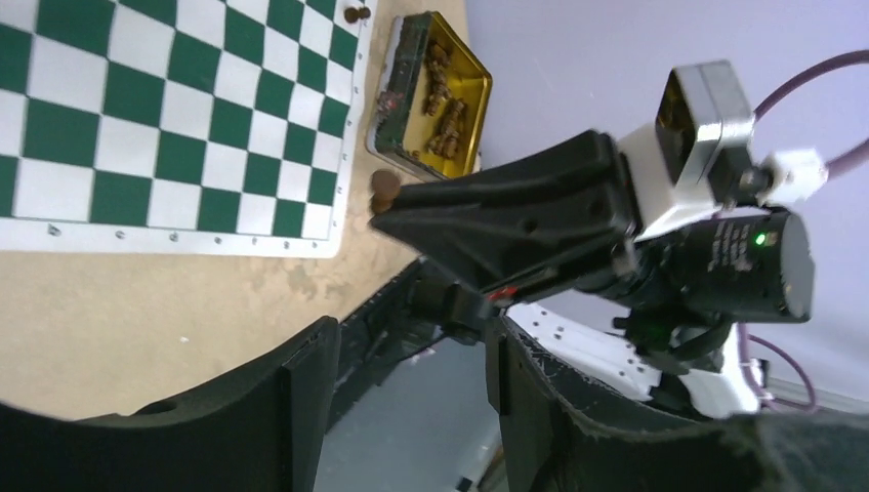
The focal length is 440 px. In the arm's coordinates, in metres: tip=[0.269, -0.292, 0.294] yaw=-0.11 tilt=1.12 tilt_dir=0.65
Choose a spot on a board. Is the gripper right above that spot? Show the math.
Board: at (182, 103)
Spot straight below the gripper: (89, 247)
Gap right in the picture: about 0.067 m
Gap up in the picture: about 0.105 m
Picture right, in the arm's axes = (cos(yaw), sin(yaw)) = (cos(-0.11), sin(-0.11)) = (0.994, -0.110)
Picture up, in the arm's axes = (-sin(yaw), cos(yaw)) = (0.110, 0.994)
Move = gap right * picture right + gap up * picture up = 0.067 * (0.994, -0.110) + 0.105 * (0.110, 0.994) = (0.078, 0.097) m
Target = tip + move = (0.269, -0.292) + (0.078, 0.097) = (0.347, -0.195) m
Length of the move = sqrt(0.078^2 + 0.097^2) = 0.124 m
Lined up (within 0.02 m)? 0.124 >= 0.02, so no
